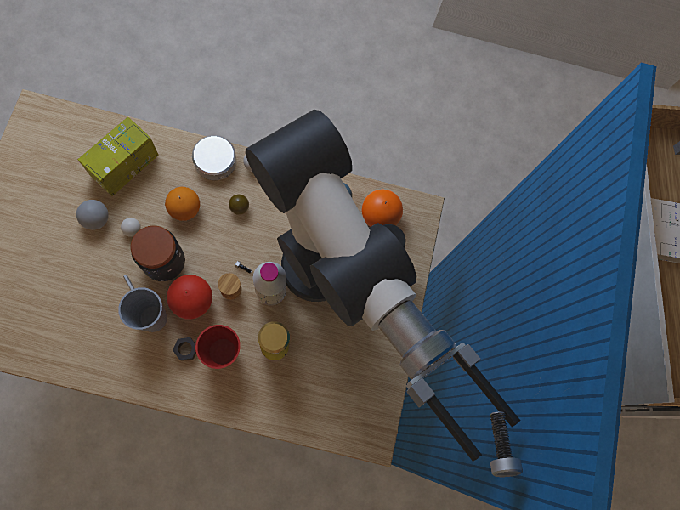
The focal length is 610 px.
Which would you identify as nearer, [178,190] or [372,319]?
[372,319]

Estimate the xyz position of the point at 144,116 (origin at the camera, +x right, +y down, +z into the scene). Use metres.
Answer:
(-0.620, -0.439, 1.945)

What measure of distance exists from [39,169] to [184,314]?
1.392ft

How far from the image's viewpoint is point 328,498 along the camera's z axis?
5.577ft

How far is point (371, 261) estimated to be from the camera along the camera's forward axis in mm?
822

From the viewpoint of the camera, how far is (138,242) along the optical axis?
1064 mm

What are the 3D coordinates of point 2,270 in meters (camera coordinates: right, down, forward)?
(-0.628, 0.029, 1.137)

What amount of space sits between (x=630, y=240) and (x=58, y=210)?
998mm

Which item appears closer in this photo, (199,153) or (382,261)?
(382,261)

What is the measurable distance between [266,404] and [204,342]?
162mm

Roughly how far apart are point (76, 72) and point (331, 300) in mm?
1517

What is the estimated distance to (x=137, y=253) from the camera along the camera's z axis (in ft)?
3.474

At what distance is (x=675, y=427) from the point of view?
1.841 metres

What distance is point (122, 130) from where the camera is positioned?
3.752ft

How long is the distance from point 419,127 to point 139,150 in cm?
110.6

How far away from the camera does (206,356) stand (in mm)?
1094

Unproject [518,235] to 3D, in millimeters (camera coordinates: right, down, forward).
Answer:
(312, -35, 1067)

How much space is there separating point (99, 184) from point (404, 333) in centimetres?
70.0

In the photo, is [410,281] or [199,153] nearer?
[410,281]

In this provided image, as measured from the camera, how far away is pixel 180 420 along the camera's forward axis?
67.62 inches

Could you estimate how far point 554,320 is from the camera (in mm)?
820
